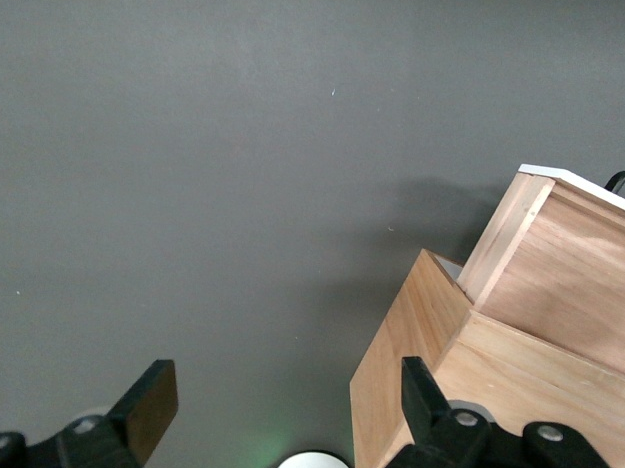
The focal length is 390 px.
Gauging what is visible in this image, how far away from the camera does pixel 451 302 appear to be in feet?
1.35

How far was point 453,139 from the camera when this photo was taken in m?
0.52

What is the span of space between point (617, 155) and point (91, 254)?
77.1cm

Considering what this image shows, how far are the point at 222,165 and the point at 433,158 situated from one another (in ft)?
0.96

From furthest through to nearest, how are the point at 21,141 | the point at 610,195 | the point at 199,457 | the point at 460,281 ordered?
1. the point at 199,457
2. the point at 21,141
3. the point at 460,281
4. the point at 610,195

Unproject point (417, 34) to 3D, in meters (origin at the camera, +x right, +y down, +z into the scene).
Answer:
(0.134, -0.254, 0.491)

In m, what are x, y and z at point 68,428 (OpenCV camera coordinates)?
(-0.067, 0.054, 0.106)

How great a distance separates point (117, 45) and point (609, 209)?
0.61 meters

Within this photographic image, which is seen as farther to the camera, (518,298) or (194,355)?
(194,355)

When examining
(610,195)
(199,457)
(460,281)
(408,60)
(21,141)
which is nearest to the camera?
(610,195)

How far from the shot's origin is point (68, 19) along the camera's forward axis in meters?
0.51

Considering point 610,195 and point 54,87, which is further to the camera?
point 54,87

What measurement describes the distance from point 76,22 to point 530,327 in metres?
0.69

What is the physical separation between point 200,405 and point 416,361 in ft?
2.05

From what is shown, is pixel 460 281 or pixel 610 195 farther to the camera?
pixel 460 281

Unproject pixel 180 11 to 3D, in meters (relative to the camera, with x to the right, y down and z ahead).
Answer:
(-0.170, -0.286, 0.497)

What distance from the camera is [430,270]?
504 mm

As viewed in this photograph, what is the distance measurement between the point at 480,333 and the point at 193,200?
414mm

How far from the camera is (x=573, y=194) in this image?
1.219 ft

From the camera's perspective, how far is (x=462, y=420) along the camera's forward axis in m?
0.10

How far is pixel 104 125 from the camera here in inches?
21.33

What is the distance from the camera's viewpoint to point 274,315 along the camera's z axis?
2.002 feet

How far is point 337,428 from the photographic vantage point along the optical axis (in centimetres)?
66.5
